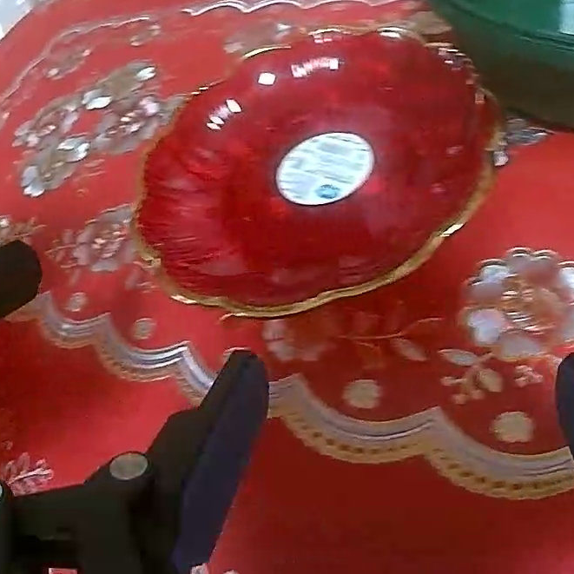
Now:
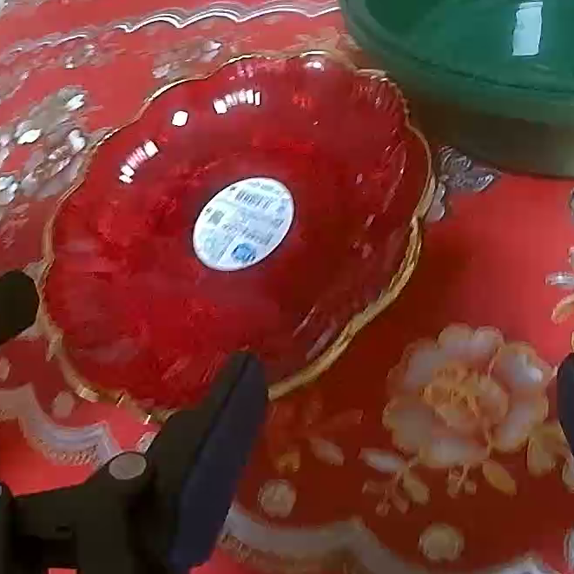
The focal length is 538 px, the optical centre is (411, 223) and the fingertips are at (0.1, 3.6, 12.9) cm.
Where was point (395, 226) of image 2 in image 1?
[463, 170]
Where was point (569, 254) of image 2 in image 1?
out of view
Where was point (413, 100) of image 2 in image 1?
[481, 66]
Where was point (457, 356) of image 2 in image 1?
[520, 271]
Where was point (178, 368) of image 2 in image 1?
[273, 280]
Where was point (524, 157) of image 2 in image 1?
[571, 117]
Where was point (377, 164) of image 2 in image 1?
[446, 121]
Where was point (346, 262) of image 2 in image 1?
[420, 200]
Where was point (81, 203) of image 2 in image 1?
[173, 148]
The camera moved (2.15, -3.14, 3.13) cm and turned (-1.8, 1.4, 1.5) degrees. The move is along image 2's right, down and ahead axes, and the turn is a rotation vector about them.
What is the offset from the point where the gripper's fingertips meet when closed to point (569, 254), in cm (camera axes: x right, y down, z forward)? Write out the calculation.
Match in image 1: out of view, so can't triangulate
Depth ≈ 17.9 cm
Right of the camera ≈ 5.4 cm
Down from the camera ≈ 1.1 cm
Offset = (right, down, depth) - fingertips = (5.4, 1.1, 17.9) - (0.1, 3.6, 12.9) = (5.3, -2.5, 5.0) cm
Between the fingers? no
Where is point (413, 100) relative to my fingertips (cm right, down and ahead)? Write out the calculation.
Match in image 1: (481, 66)
Lens distortion: too large to triangulate
Depth ≈ 18.9 cm
Right of the camera = (x - centre x) · depth / focal length = (413 - 411) · 18.9 / 538 = 0.1 cm
Down from the camera = (y - centre y) · depth / focal length = (100 - 223) · 18.9 / 538 = -4.3 cm
Offset = (right, down, depth) - fingertips = (0.1, -4.3, 18.9) - (0.1, 3.6, 12.9) = (0.0, -7.9, 6.0) cm
Between the fingers? no
